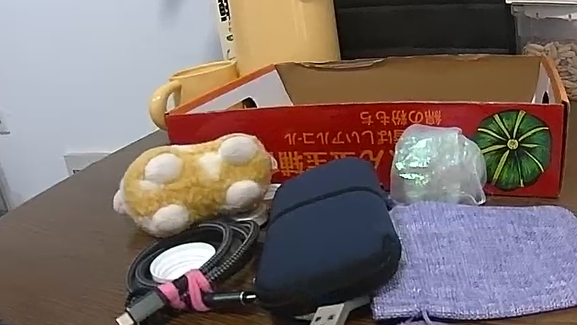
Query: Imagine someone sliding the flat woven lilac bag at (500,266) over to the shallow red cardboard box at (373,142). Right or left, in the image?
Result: left
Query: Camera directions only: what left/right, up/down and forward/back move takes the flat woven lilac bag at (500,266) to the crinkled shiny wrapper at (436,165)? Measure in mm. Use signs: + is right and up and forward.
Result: [-27, +59, +41]
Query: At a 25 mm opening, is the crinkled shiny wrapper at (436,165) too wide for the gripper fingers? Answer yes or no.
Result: Yes.
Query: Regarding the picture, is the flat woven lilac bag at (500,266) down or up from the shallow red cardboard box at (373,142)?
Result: down
